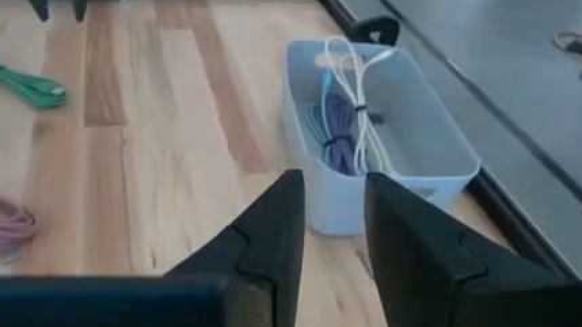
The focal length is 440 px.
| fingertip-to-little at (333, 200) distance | 24 cm. |
